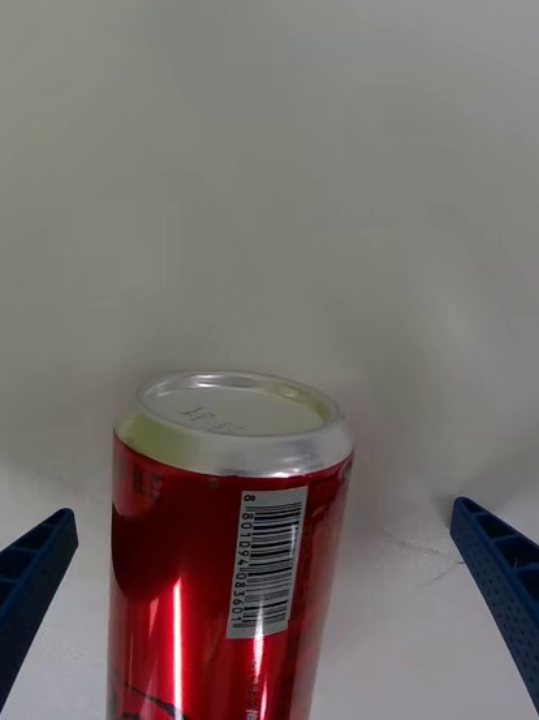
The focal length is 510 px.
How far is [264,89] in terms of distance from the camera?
0.394ft

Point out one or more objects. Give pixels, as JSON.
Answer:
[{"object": "can", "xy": [223, 580]}]

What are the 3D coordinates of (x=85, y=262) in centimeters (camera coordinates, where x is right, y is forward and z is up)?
(-4.8, 13.4, 2.6)

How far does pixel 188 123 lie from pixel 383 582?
133 millimetres

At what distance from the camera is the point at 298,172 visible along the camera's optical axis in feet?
0.404

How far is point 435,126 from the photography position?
0.117 metres

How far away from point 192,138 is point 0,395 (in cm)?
8.9

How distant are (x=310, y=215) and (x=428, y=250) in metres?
0.030

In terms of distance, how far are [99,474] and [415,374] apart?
0.306ft

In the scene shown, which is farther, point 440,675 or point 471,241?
point 440,675

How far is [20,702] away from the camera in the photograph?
0.561 feet

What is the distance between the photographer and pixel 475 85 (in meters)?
0.115

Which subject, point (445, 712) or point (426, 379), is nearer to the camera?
point (426, 379)

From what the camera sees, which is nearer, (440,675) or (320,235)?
(320,235)

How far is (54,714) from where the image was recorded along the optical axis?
17.0 centimetres

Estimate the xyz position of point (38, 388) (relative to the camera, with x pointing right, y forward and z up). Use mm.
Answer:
(-66, 144, -8)

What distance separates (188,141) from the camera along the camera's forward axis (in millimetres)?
125

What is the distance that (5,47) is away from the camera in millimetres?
125
